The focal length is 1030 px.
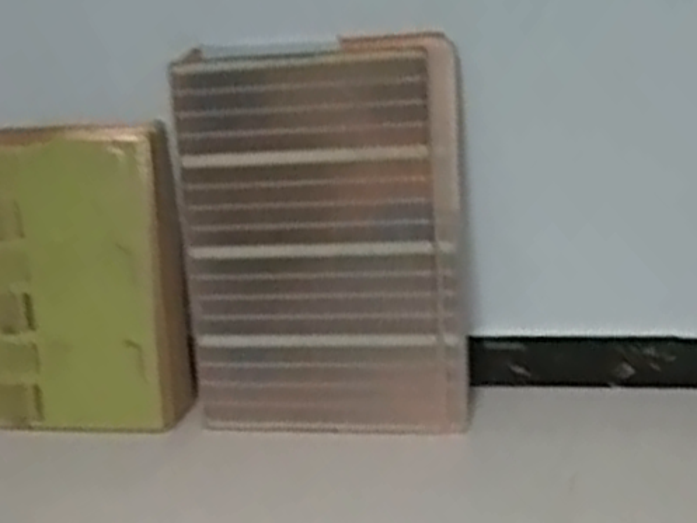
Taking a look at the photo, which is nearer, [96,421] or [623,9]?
[96,421]

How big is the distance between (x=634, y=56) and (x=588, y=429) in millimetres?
914

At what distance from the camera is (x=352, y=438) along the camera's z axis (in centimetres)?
166.9

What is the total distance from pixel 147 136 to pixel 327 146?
303mm

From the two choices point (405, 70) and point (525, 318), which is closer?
point (405, 70)

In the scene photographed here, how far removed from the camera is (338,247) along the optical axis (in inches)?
63.06

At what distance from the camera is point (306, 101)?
156.9 cm

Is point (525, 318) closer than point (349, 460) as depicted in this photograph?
No

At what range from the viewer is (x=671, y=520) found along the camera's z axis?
1.480 meters

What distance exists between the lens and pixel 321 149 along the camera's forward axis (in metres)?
1.591

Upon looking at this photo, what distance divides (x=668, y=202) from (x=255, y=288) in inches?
39.29

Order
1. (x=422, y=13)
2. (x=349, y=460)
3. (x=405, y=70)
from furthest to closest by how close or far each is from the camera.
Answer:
(x=422, y=13)
(x=349, y=460)
(x=405, y=70)

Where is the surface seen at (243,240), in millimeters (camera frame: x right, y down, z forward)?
(-167, -33, 1646)

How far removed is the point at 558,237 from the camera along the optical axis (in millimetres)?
2236

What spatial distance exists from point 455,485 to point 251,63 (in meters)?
0.727

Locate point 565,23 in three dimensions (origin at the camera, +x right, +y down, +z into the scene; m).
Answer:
(0.430, -0.471, 2.050)

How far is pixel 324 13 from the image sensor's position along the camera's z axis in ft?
6.265

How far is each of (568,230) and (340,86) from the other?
0.853 metres

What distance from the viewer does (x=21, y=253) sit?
5.651ft

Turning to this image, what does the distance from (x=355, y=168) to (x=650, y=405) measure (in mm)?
585

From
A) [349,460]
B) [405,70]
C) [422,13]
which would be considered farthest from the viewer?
[422,13]

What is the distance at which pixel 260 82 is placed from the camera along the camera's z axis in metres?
1.576

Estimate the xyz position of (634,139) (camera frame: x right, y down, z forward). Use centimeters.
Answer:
(62.6, -26.7, 225.1)
